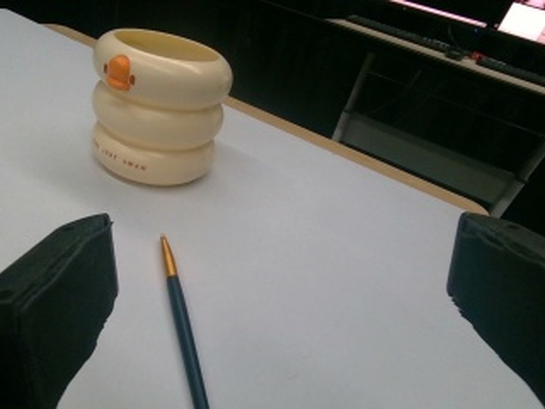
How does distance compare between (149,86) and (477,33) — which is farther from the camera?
(477,33)

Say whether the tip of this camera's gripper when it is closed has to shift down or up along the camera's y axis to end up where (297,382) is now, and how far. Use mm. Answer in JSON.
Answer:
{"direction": "down", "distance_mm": 84}

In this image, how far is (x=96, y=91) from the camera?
0.263 metres

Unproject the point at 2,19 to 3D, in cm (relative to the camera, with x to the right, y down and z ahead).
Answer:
(-40.8, -27.9, 52.8)

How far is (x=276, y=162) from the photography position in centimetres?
39.8

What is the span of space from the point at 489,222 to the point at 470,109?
5.867 ft

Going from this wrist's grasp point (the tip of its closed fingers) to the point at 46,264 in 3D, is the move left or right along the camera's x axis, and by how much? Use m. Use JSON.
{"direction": "left", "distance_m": 0.042}

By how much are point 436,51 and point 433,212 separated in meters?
1.082

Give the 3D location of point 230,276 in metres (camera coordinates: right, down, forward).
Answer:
(-0.027, 0.046, 0.236)

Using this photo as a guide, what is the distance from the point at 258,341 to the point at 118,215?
129mm

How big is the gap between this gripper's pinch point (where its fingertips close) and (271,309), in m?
0.126

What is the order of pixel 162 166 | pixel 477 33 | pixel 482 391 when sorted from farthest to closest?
1. pixel 477 33
2. pixel 162 166
3. pixel 482 391

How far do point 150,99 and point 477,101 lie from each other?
1.701 metres

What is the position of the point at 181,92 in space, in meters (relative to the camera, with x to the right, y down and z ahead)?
(-0.062, -0.076, 0.249)

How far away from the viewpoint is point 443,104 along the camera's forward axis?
169.2cm

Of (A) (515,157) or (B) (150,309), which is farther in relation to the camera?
(A) (515,157)

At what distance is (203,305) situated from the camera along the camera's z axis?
210 mm

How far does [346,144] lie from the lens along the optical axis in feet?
6.106

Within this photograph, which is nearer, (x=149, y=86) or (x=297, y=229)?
(x=149, y=86)

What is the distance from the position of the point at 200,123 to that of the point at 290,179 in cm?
12.6

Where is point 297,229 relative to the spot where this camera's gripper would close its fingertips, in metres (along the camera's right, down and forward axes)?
(0.018, 0.013, 0.190)

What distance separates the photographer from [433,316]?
0.870 ft

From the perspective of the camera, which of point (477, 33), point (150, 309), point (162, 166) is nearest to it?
point (150, 309)

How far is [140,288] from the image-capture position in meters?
0.206

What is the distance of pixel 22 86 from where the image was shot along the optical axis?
1.215 feet

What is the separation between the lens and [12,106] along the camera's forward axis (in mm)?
331

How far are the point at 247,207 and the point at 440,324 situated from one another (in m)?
0.164
